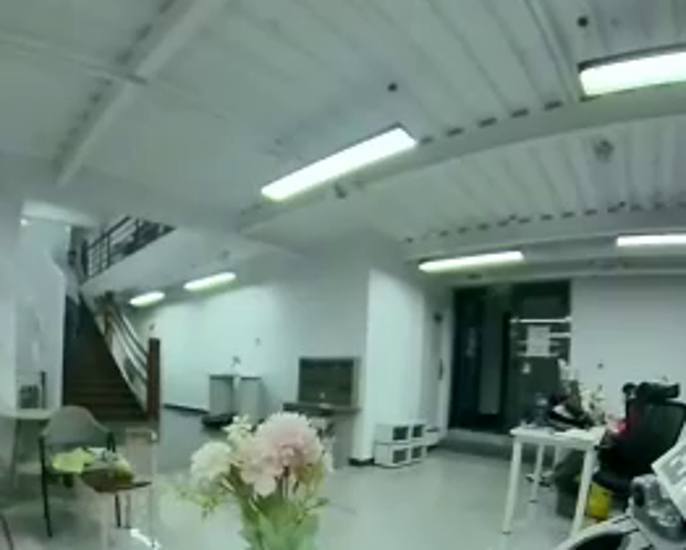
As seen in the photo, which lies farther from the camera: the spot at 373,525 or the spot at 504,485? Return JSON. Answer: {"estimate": "spot at 504,485"}
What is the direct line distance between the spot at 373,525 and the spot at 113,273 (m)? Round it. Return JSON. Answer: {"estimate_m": 5.0}
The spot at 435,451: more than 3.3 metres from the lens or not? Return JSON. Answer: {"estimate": true}
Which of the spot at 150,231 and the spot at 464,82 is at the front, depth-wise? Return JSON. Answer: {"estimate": "spot at 464,82"}
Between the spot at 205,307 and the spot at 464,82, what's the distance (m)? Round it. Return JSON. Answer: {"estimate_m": 4.7}
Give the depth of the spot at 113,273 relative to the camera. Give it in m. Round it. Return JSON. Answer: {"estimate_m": 5.3}
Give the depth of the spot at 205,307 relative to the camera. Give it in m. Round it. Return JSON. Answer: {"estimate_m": 6.0}
